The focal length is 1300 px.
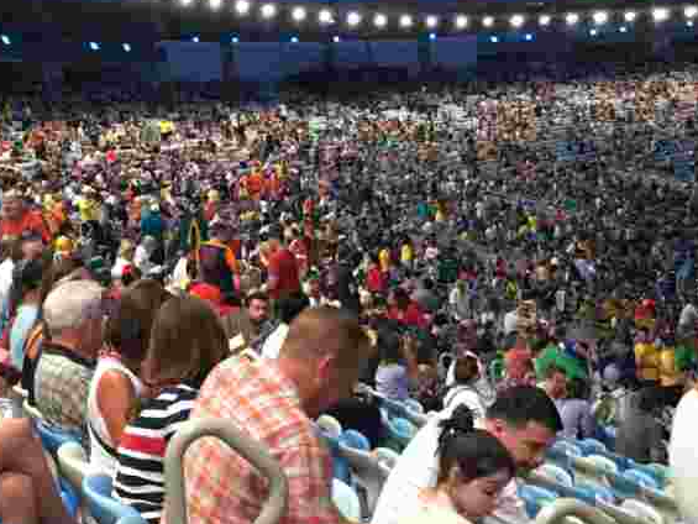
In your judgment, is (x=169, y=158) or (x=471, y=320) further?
(x=169, y=158)

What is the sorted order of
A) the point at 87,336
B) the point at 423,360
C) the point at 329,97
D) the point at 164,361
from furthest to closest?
the point at 329,97 → the point at 423,360 → the point at 87,336 → the point at 164,361

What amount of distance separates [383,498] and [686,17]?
49.2 m

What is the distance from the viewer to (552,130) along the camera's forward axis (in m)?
37.2

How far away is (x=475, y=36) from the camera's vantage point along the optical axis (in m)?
54.9

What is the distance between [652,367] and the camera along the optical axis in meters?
13.0

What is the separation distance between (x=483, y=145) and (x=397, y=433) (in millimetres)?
27399

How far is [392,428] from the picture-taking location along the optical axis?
20.9ft

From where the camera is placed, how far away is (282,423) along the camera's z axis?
255 centimetres

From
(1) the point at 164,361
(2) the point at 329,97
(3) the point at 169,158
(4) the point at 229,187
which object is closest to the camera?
(1) the point at 164,361

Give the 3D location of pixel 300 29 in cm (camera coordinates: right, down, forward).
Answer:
(-186, -898, 4985)

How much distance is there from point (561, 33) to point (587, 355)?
42.4 m

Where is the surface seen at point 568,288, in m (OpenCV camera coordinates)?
(3.15, 0.38, 18.77)

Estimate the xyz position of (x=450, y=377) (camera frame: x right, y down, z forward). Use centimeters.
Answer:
(66, 75, 851)

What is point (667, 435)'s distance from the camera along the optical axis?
27.8 feet

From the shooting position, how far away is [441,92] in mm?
48568

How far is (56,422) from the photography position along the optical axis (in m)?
4.59

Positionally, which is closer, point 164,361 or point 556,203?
point 164,361

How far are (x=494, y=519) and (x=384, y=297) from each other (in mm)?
10555

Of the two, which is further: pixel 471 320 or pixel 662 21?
pixel 662 21

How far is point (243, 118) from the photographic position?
38.0m

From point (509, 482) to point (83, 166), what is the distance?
16.0m

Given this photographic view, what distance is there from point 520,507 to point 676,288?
1612 cm
